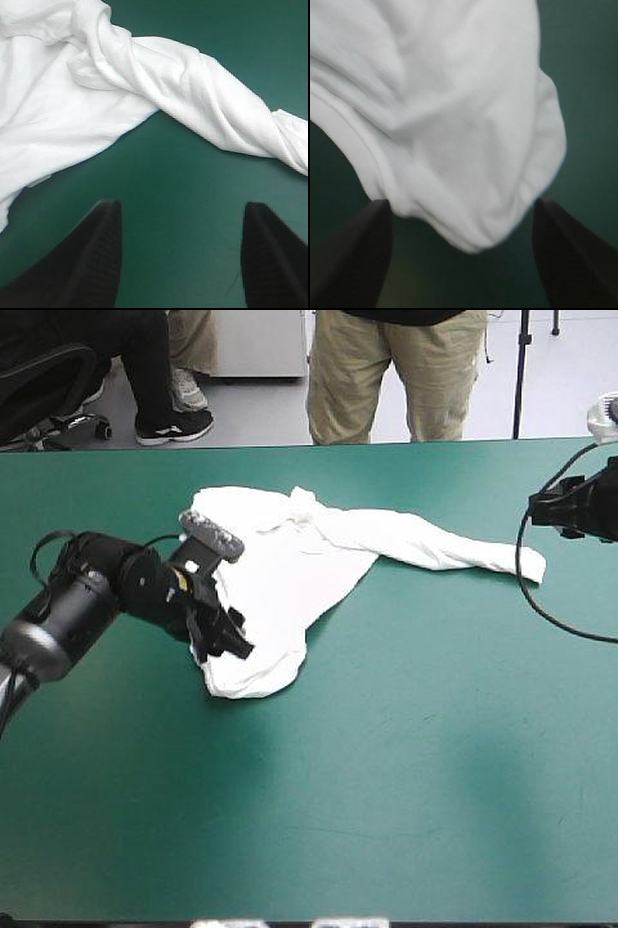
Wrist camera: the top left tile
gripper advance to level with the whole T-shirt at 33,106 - 36.9 cm.
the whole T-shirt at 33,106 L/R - Left.
